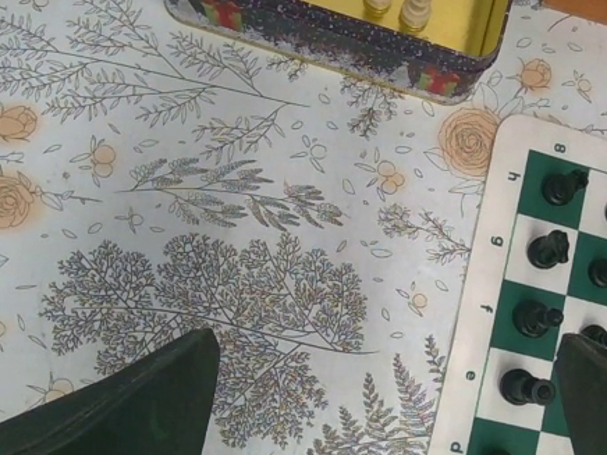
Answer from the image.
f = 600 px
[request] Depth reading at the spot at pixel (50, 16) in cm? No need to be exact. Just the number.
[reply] 33
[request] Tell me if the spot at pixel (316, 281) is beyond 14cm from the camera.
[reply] Yes.
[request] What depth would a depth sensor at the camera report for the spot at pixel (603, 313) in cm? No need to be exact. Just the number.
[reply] 30
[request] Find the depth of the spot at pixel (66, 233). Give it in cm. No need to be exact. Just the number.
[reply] 31
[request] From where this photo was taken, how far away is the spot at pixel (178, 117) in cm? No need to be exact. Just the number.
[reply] 32
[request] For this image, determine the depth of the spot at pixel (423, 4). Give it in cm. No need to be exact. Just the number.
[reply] 31
